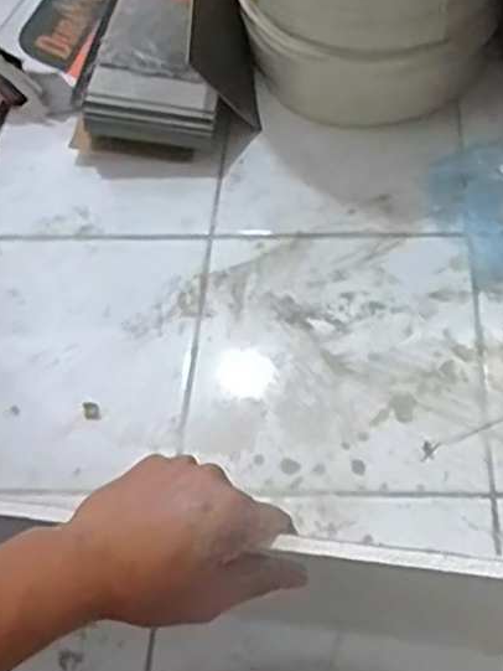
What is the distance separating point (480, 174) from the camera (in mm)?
851

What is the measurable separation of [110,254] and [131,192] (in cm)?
9.0

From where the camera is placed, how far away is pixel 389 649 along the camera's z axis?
682 millimetres

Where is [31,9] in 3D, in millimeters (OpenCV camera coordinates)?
(-291, -434, 1039)

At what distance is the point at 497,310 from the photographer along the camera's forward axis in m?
0.815

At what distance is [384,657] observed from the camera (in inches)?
26.70

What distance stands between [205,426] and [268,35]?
464 millimetres

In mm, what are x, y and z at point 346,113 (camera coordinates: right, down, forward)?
(116, -274, 937)

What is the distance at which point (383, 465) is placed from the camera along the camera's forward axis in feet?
2.472

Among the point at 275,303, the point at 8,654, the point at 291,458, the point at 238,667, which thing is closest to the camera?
the point at 8,654

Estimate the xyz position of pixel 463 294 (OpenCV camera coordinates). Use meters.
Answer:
(0.231, -0.044, 0.830)

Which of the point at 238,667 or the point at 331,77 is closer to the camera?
the point at 238,667

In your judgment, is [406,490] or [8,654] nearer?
[8,654]

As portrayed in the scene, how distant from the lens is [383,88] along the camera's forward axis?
902mm

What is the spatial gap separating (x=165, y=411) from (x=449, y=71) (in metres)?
0.501

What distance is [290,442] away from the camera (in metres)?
0.782

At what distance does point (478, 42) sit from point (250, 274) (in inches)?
15.09

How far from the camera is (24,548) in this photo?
1.351 feet

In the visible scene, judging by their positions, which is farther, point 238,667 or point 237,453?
point 237,453

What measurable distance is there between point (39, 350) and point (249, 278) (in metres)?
0.233

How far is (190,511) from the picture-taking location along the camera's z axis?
44.8 centimetres

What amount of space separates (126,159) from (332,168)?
25.2 cm

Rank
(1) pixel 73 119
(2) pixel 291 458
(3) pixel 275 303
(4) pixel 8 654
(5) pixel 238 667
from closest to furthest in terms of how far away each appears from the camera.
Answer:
1. (4) pixel 8 654
2. (5) pixel 238 667
3. (2) pixel 291 458
4. (3) pixel 275 303
5. (1) pixel 73 119
